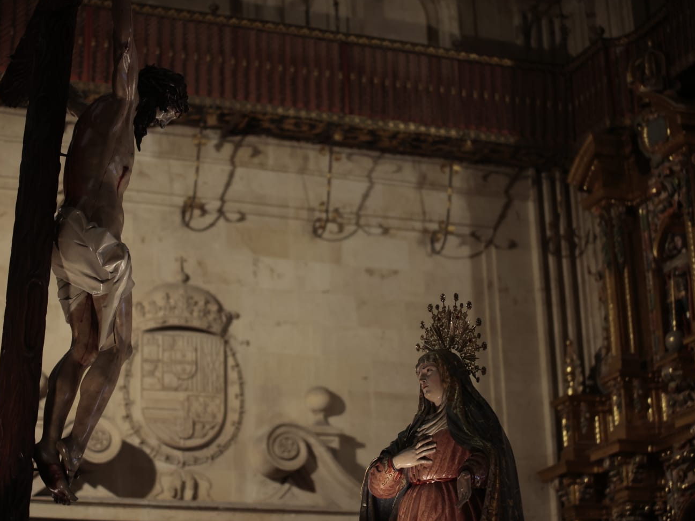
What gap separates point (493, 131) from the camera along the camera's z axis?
1189 cm

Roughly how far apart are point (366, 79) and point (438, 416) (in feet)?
18.7

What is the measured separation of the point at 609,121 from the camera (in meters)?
11.6

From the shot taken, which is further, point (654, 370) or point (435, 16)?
point (435, 16)

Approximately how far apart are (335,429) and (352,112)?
267 cm

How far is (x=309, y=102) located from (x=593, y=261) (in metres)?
2.94

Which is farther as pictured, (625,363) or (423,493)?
(625,363)

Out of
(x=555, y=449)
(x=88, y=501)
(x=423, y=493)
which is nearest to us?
(x=423, y=493)

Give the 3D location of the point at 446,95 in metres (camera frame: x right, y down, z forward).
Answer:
(0.87, -1.44, 11.86)

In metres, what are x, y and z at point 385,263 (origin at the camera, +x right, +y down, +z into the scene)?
(0.33, 0.03, 11.83)

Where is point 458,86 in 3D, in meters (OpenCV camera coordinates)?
(0.98, -1.53, 11.95)

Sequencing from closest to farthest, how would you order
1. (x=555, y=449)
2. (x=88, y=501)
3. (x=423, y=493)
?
(x=423, y=493), (x=88, y=501), (x=555, y=449)

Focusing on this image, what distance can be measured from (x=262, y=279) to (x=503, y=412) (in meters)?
2.37

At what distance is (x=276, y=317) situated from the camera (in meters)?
11.3

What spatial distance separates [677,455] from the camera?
9.95 m

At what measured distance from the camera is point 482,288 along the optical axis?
12.0 meters

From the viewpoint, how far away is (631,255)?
11198 millimetres

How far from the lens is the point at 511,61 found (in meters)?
12.2

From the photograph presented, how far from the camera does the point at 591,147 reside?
11.2m

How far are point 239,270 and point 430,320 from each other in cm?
177

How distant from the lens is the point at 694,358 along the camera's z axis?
9938 mm

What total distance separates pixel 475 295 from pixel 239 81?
2815mm

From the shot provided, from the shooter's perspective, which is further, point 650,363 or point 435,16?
point 435,16
